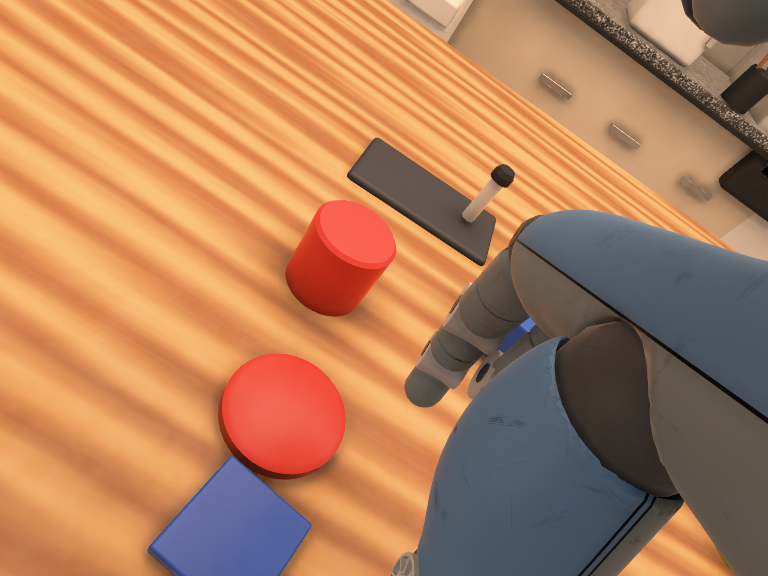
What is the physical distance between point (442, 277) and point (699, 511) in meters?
0.449

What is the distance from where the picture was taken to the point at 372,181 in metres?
0.560

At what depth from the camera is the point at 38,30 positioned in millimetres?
466

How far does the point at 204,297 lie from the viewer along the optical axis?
1.258ft

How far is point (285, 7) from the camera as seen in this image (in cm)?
72.5

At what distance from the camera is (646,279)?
11.4 cm

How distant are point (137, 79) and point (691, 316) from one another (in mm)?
528

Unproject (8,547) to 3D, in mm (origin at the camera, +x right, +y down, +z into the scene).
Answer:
(-179, 124, 249)

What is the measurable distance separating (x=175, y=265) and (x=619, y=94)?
225.1 centimetres

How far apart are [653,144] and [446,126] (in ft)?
6.195

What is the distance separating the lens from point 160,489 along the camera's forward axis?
0.966 ft

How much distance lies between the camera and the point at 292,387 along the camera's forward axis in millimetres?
359

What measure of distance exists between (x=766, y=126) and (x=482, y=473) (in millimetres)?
2569

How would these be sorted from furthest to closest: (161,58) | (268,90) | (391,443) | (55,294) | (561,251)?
(268,90) > (161,58) > (391,443) > (55,294) > (561,251)

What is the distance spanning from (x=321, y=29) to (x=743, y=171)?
2.113 meters

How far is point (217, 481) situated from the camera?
0.302m

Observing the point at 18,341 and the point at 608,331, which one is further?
the point at 18,341

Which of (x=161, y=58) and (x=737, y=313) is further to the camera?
(x=161, y=58)

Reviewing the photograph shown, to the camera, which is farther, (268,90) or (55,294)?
(268,90)

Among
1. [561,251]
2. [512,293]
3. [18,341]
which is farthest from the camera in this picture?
[18,341]

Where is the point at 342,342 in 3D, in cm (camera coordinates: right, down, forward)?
(-3.3, 4.4, 42.0)

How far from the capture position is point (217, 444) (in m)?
0.324

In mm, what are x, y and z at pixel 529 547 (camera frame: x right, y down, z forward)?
(31, 55, 111)
